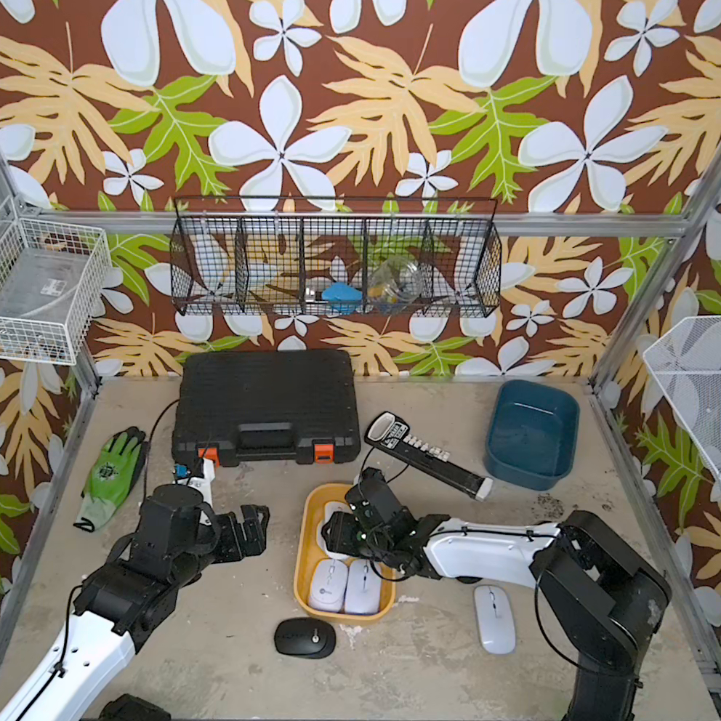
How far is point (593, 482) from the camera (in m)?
1.05
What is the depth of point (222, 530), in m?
0.69
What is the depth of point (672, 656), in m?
0.85
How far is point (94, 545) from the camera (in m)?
0.97
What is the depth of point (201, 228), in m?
0.93
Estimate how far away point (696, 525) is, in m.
0.95
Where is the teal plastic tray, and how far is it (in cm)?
(534, 425), 116.7 cm
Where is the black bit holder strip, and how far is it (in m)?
(387, 429), 1.122 m
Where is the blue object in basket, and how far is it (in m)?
(344, 298), 0.957 m
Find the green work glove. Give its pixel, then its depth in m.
(122, 460), 1.064 m
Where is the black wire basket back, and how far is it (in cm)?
(251, 257), 99.4 cm
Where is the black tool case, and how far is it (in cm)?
(301, 405), 108.1 cm
